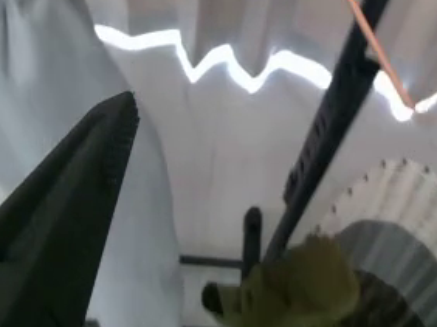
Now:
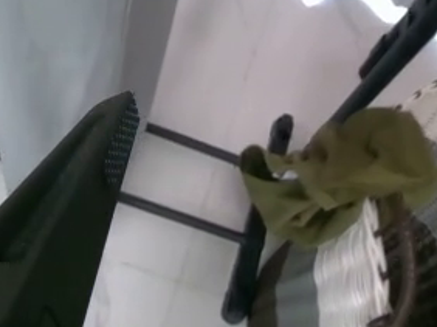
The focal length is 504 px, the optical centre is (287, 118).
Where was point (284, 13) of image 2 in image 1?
[231, 105]
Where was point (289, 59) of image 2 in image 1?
[247, 151]
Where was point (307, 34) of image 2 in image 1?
[259, 121]
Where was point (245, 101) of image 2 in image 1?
[215, 203]
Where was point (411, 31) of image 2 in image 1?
[305, 176]
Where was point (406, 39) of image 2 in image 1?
[304, 181]
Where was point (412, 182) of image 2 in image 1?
[326, 315]
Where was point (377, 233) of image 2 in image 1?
out of view
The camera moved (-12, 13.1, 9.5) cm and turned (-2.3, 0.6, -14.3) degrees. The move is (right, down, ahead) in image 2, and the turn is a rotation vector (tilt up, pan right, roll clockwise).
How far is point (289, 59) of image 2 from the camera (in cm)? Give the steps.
Same point in image 1: (247, 151)
Lens distortion: small
With the camera's turn undone = (247, 151) rotated by (2.3, -0.6, 14.3) degrees = (237, 119)
Parallax in y = 119 - 59 = 60 px
Pixels from centre = 119 - 118 = 1 px
Depth = (focal length × move down - pixels from centre × move ahead) / parallax = (504 × 13.1 - 1 × 9.5) / 60 = (6602.4 - 9.5) / 60 = 6592.9 / 60 = 109.9 cm
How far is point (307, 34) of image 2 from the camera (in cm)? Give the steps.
Same point in image 1: (259, 121)
Lens distortion: small
With the camera's turn undone = (259, 121) rotated by (2.3, -0.6, 14.3) degrees = (256, 93)
Parallax in y = 93 - 34 = 59 px
Pixels from centre = 93 - 118 = -25 px
Depth = (focal length × move down - pixels from centre × move ahead) / parallax = (504 × 13.1 - (-25) × 9.5) / 59 = (6602.4 - (-237.5)) / 59 = 6839.9 / 59 = 115.9 cm
